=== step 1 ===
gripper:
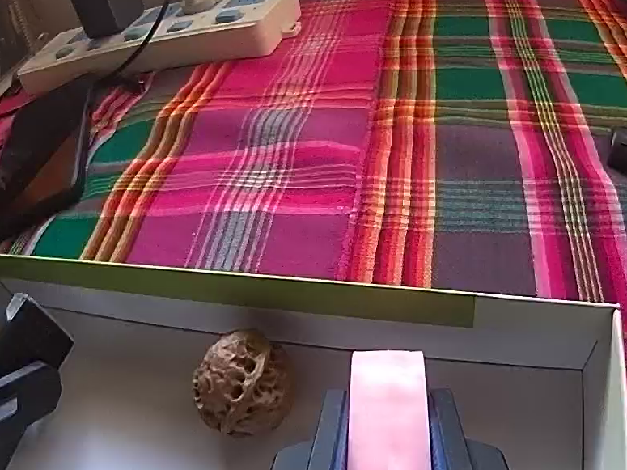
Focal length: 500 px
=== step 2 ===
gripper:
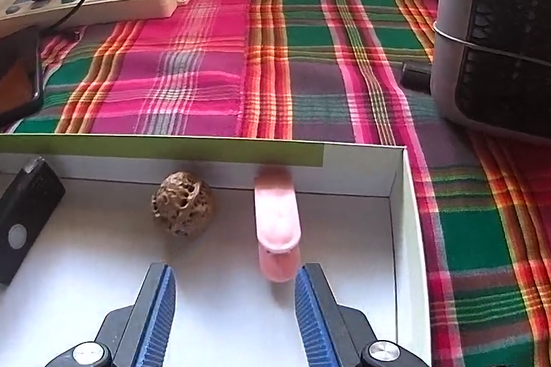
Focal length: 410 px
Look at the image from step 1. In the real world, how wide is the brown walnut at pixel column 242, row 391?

About 28 mm

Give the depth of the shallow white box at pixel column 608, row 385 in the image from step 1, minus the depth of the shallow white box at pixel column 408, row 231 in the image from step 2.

-38 mm

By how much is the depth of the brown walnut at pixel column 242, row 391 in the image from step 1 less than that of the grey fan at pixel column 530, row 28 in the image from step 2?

28 mm

